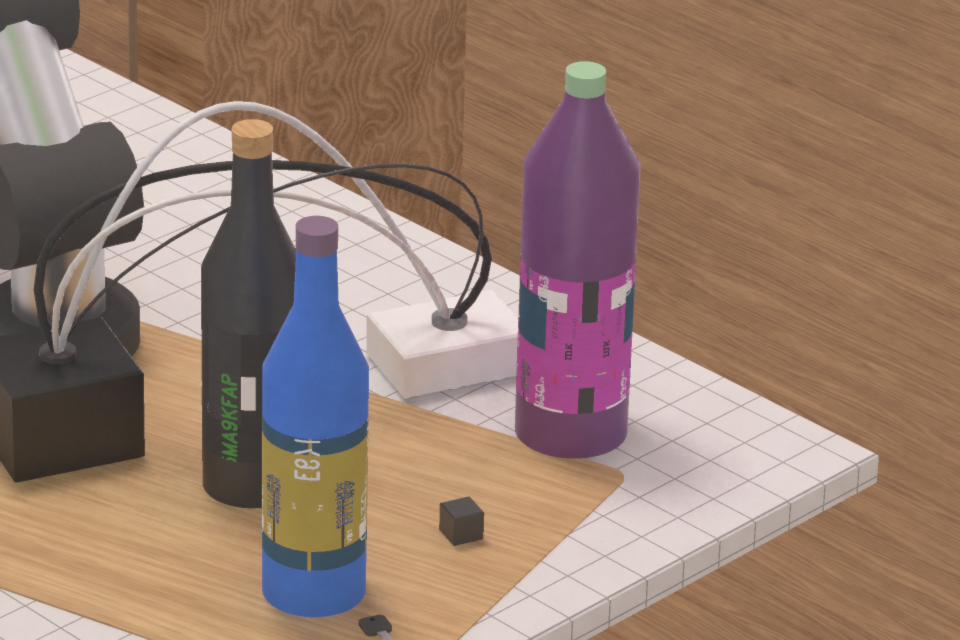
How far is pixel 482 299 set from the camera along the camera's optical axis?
3484 mm

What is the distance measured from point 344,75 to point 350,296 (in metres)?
0.981

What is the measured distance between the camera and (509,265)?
17.637ft

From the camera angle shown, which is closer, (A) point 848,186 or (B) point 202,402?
(B) point 202,402

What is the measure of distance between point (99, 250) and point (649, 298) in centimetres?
210.2

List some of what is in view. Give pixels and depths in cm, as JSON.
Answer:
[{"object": "block", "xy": [461, 521], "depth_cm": 322.5}, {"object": "bottle", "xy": [577, 276], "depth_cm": 327.0}]

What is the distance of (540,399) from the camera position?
3.332m

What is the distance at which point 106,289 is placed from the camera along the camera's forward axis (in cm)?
327.7

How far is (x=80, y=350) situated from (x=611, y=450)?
0.416 metres

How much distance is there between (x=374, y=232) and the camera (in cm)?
366.5

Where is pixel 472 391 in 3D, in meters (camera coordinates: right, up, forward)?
(-0.006, -0.057, 3.437)

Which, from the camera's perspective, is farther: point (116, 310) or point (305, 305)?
point (116, 310)

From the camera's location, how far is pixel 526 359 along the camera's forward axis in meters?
3.329

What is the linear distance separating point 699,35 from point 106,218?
2.661m

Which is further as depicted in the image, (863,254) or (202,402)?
(863,254)

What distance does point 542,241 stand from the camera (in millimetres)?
3267

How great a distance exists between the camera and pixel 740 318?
5.274 meters

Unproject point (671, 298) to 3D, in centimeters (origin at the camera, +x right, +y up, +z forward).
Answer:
(23.4, 2.6, 531.3)
